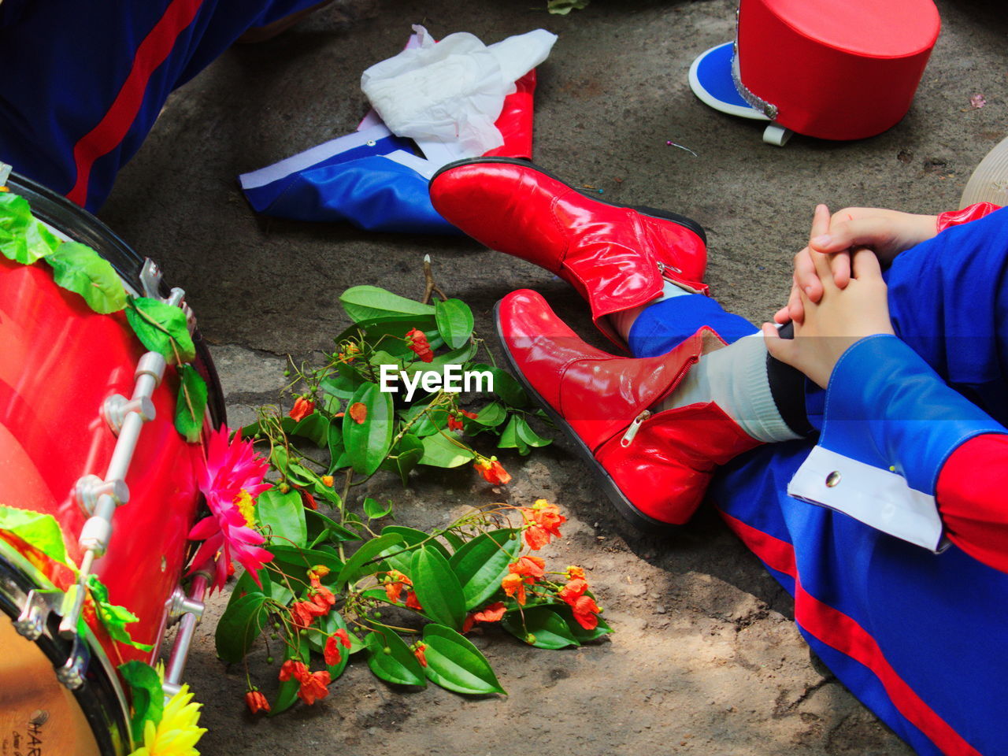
the red boot with zipper located at (572, 232) broader than 3 cm
True or false? -> true
between the drum hoop located at (118, 260) and the white tissue paper located at (452, 87) which is further from camera
Use a full sentence. -> Of the drum hoop located at (118, 260) and the white tissue paper located at (452, 87), the one farther from the camera is the white tissue paper.
If you measured the red boot with zipper located at (572, 232) with a tape, what would you get along its longest side? Use a full sentence. -> At full length, the red boot with zipper located at (572, 232) measures close to 27 cm.
what depth is the red boot with zipper located at (572, 232) at
Use a full sentence. -> Along the camera's viewing axis, the red boot with zipper located at (572, 232) is 123 cm out.
Distance from camera: which is greater, the white sock located at (735, 389) or the drum tension rod located at (109, 494)? Use a full sentence. -> Measured from the camera, the farther of the white sock located at (735, 389) and the drum tension rod located at (109, 494) is the white sock.
